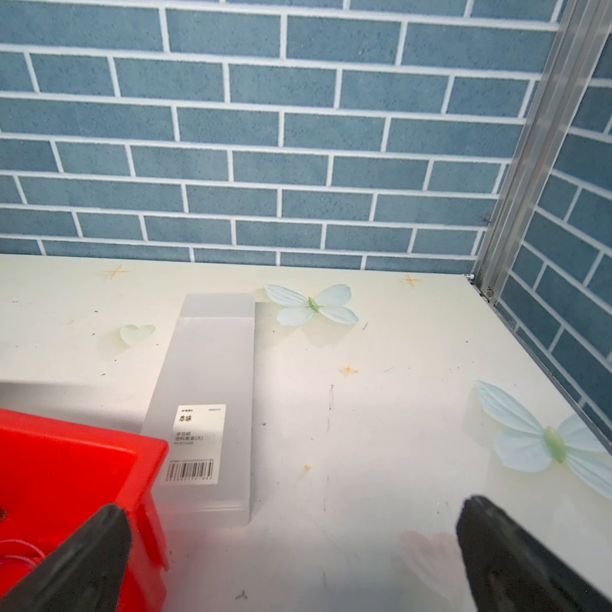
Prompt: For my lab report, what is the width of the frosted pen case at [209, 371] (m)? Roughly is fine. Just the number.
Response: 0.07

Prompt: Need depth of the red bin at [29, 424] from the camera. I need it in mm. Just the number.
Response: 157

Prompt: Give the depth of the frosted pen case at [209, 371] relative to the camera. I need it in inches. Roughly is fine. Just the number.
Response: 11

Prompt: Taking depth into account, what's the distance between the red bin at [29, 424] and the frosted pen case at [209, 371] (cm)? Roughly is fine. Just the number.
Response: 13

